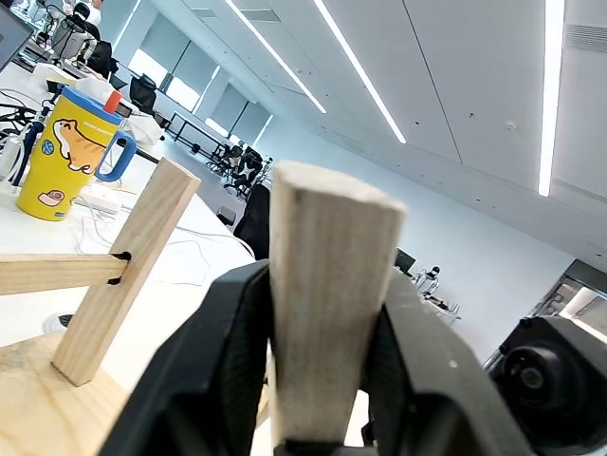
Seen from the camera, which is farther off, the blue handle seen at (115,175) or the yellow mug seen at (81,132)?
blue handle
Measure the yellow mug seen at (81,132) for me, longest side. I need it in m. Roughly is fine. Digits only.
0.21
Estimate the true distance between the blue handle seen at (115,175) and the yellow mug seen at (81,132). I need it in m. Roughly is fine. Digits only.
0.12
